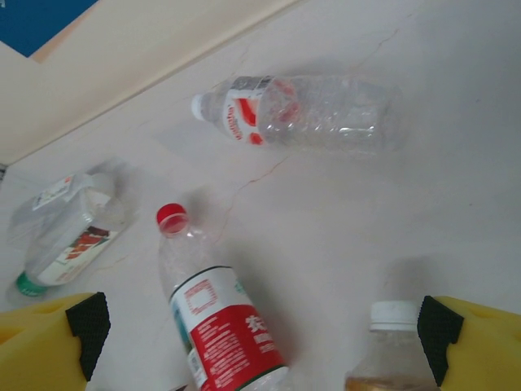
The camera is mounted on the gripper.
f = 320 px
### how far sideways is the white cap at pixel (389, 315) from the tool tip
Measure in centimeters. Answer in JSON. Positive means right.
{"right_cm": 7.6}

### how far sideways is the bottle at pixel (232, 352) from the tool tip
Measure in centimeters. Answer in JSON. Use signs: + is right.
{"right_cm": -2.0}

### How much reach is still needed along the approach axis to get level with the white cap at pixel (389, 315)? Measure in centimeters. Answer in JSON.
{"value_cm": 6.9}

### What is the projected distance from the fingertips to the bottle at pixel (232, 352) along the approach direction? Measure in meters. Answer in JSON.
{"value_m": 0.078}

